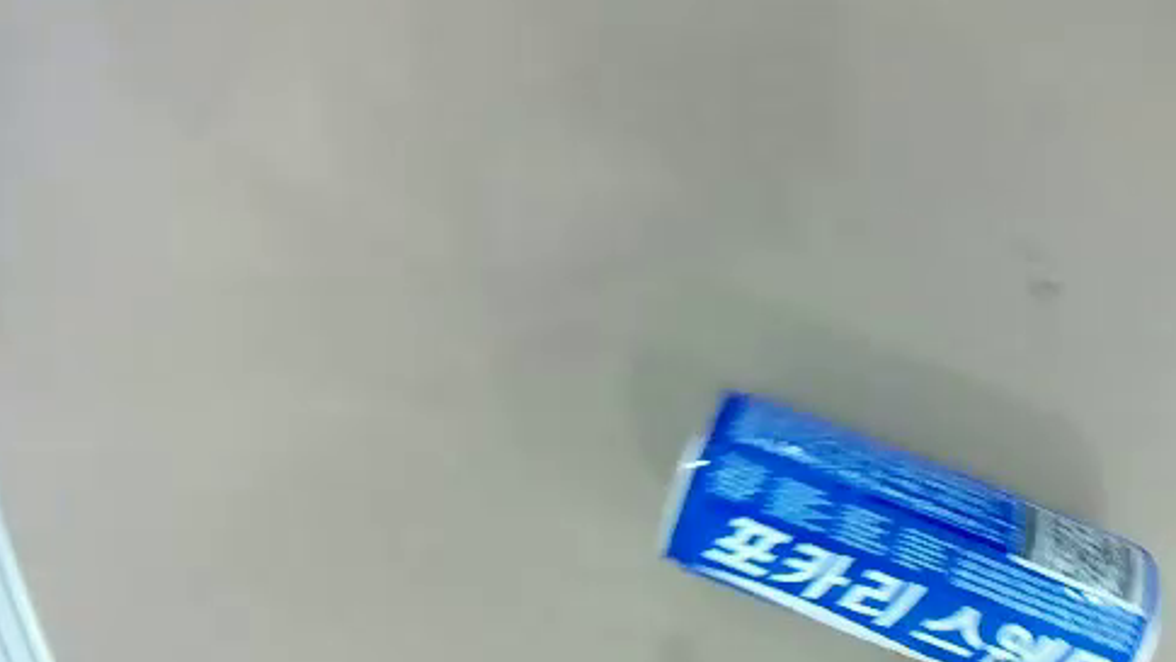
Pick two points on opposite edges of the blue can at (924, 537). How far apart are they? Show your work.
True size ≈ 4.9 cm
Opposite edges: (881, 646), (951, 470)
Size in the image = √((951 - 881)² + (646 - 470)²) = 189 px
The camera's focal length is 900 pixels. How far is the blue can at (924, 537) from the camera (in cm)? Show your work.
Distance from the camera = focal length × true size / size in the image = 900 × 4.9 / 189 = 23.3 cm
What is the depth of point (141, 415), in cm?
28.7
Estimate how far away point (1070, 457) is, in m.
0.26
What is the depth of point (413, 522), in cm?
27.8
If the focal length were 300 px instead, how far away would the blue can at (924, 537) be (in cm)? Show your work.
Distance from the camera = focal length × true size / size in the image = 300 × 4.9 / 189 = 7.8 cm
